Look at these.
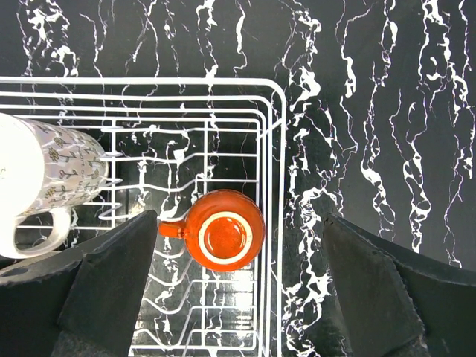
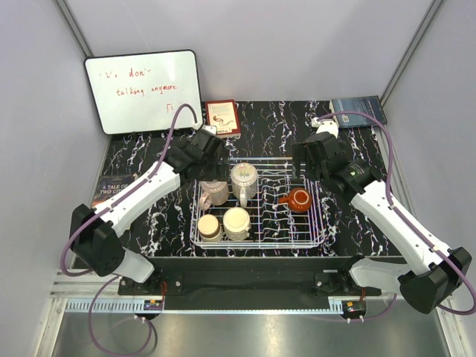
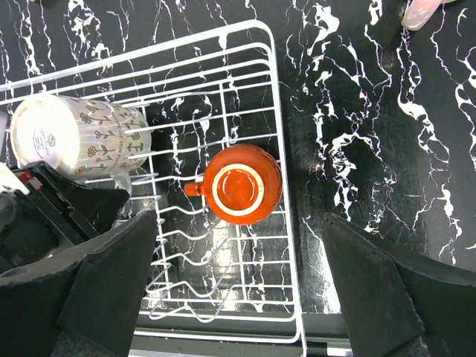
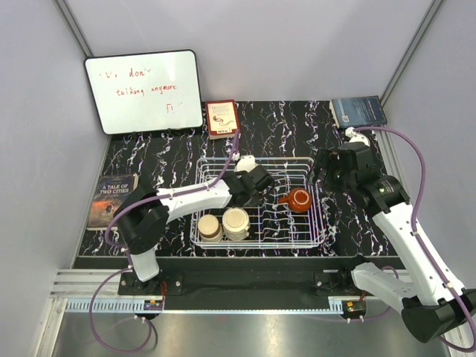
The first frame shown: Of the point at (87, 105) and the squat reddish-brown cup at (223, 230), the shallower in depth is the squat reddish-brown cup at (223, 230).
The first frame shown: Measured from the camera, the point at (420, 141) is 37 cm away.
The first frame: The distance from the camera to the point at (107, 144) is 37 cm.
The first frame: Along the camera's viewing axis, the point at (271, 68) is 37 cm out.
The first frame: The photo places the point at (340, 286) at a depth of 12 cm.
